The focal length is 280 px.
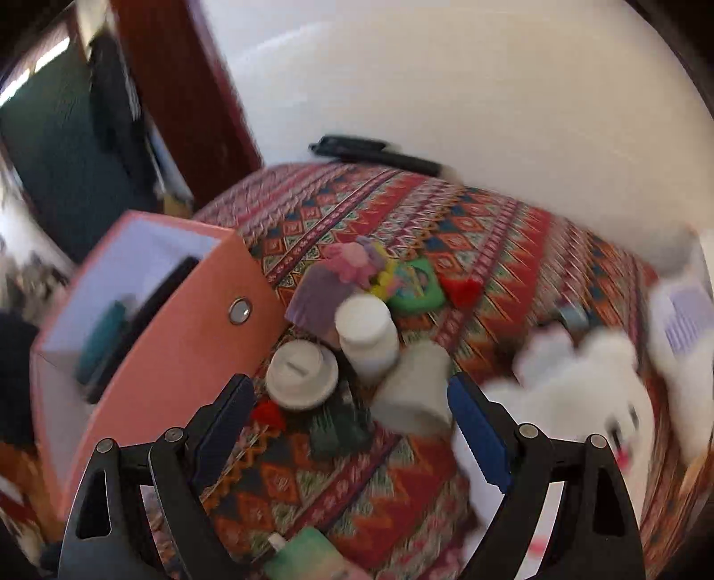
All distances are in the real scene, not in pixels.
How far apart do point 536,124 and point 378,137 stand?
313mm

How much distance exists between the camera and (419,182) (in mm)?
419

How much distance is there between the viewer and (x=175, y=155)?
3.862 feet

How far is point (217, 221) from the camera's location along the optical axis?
47.4 centimetres

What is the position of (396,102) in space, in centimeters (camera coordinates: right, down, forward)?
(8.1, -36.1, 39.8)

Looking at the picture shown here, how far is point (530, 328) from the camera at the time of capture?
231 mm

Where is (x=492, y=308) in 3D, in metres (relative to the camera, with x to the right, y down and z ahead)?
(0.143, 0.006, 0.254)

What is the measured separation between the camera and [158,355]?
0.516 feet

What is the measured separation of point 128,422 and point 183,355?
0.239 ft

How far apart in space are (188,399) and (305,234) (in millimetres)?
269

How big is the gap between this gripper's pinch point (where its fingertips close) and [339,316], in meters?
0.072

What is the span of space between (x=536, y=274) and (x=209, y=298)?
33.1 centimetres

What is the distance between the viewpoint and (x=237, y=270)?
205 mm

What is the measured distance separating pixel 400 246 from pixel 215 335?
232 mm

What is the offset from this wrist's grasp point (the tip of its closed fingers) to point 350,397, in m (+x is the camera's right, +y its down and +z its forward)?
(-0.002, 0.045, 0.099)

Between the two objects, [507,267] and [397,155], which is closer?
[507,267]

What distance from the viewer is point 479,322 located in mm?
248

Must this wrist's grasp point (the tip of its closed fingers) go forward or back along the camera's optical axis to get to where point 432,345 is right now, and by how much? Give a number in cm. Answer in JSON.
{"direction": "forward", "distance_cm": 8.4}

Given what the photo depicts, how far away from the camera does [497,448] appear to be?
0.065 meters

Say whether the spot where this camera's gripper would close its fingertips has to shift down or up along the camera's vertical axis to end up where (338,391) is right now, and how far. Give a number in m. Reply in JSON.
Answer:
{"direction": "down", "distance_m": 0.041}

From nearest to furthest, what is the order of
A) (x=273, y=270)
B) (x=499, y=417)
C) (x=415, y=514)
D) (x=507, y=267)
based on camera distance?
(x=499, y=417), (x=415, y=514), (x=507, y=267), (x=273, y=270)

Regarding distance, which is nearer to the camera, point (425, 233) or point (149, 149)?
point (425, 233)

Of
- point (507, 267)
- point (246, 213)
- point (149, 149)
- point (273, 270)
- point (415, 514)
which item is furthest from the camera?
point (149, 149)

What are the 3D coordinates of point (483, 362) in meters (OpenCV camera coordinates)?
(0.118, 0.054, 0.224)

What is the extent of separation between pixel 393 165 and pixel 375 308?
0.402 metres

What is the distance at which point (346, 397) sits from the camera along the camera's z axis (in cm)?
22.8
